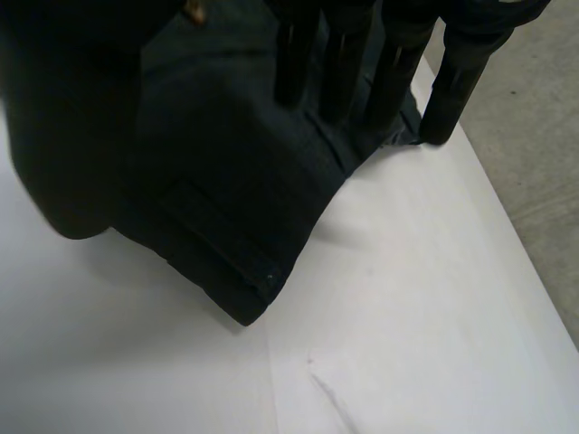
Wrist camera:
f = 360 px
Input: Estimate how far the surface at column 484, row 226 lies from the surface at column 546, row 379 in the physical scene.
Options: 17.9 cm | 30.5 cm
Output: 17.9 cm
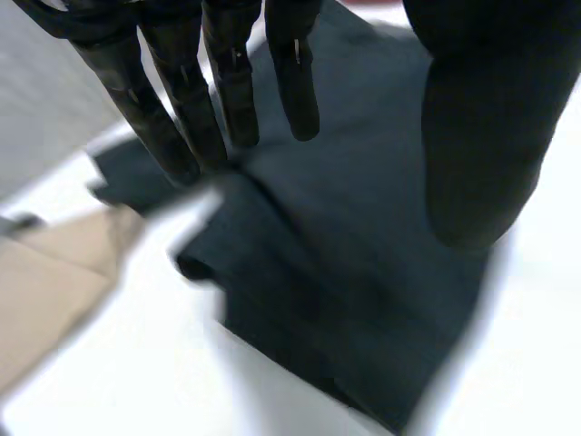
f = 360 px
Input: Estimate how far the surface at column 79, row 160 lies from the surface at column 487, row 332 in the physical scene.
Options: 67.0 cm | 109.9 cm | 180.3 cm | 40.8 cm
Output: 67.0 cm
